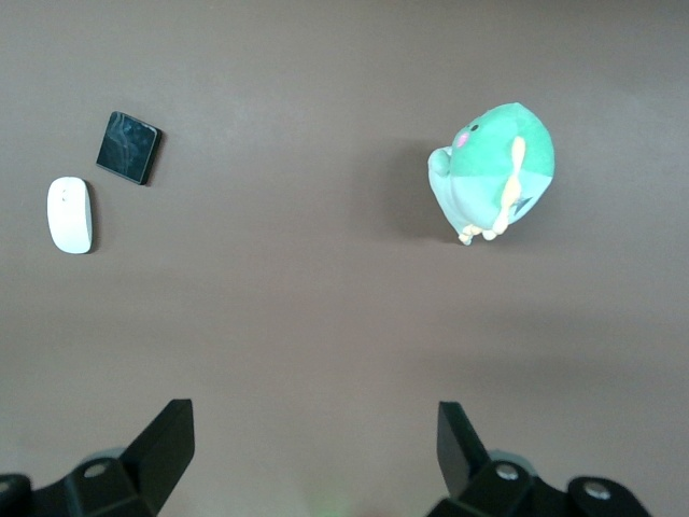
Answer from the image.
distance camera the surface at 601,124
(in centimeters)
About 55.5 centimeters.
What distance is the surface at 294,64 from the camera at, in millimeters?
About 571 millimeters.
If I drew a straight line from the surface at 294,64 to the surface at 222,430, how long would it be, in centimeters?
About 56.6 centimeters.
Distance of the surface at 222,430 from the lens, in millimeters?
About 666 millimeters.
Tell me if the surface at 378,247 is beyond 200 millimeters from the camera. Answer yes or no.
Yes.
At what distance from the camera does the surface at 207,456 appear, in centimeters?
About 67.6 centimeters.
